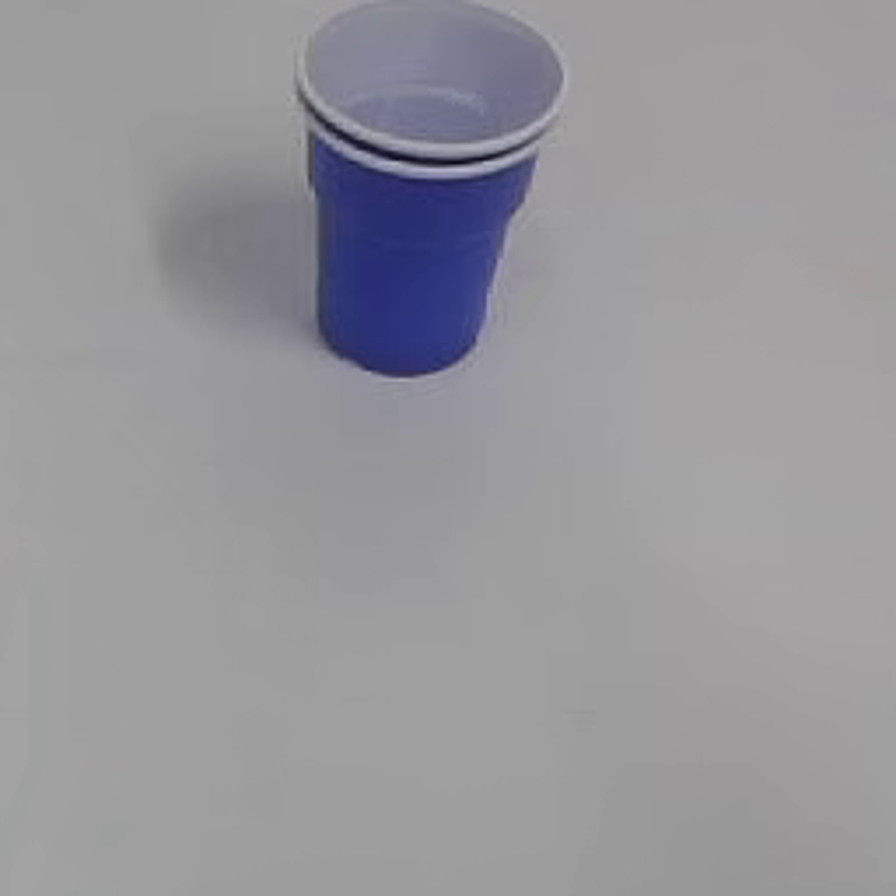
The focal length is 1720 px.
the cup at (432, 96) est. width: 5.6 cm
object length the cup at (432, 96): 9.9 cm
